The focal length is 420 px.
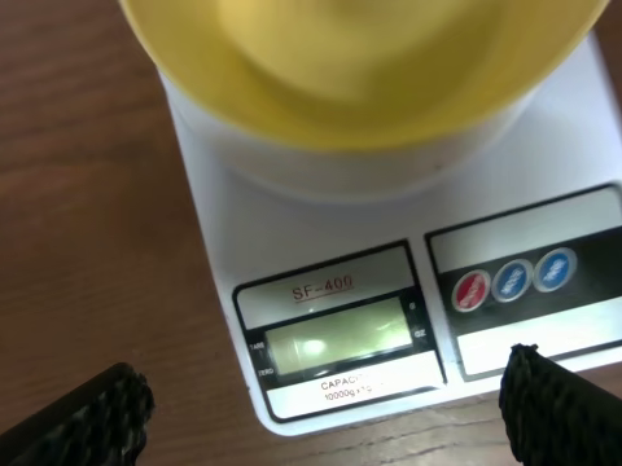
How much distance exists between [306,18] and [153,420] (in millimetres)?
172

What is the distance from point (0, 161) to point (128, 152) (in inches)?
2.60

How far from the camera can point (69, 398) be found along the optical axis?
2.97 inches

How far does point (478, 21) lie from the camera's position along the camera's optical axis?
126mm

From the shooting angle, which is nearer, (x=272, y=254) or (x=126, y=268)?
(x=272, y=254)

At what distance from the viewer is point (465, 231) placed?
14.5cm

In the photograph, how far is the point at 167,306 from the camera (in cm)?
18.4

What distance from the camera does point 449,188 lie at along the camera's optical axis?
145mm

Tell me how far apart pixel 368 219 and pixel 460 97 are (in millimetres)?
50

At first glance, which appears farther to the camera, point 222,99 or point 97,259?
point 97,259

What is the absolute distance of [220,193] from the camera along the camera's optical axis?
15.7 cm

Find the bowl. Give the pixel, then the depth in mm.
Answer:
[357, 78], 134 mm

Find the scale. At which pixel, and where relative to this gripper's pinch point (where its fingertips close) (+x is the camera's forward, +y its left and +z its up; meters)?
[424,291], offset (0.053, -0.038, 0.013)

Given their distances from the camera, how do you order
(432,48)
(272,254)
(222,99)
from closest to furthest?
(222,99) < (432,48) < (272,254)

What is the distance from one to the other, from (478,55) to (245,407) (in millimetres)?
157

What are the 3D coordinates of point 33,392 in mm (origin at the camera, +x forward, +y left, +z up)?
(193, 127, -73)

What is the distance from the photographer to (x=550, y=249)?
142mm

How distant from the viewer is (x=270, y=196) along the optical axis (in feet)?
0.504

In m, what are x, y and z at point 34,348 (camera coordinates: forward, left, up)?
(0.194, 0.126, -0.053)
